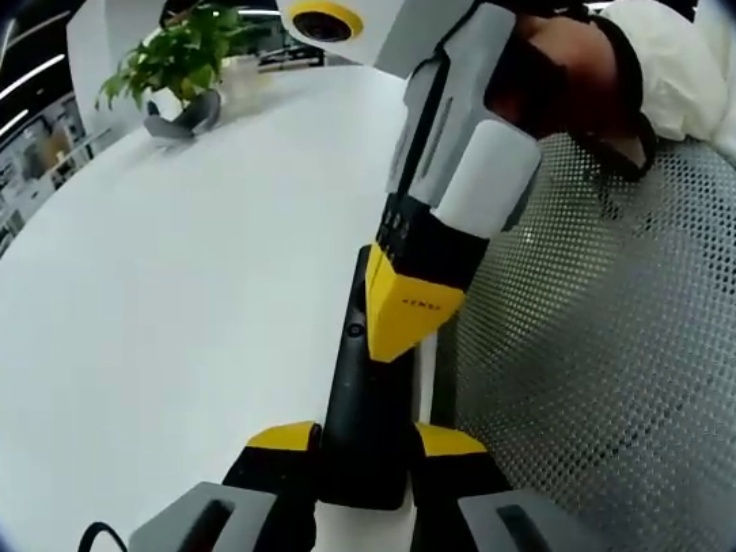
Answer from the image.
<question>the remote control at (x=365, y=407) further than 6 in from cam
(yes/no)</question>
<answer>no</answer>
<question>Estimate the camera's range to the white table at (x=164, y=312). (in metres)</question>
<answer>0.168 m</answer>
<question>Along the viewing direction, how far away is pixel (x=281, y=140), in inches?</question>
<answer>14.4 in</answer>
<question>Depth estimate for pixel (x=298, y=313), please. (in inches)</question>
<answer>6.6 in</answer>
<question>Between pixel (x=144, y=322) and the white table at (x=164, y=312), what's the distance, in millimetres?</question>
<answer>20 mm</answer>
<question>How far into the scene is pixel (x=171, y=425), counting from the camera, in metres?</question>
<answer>0.116 m</answer>
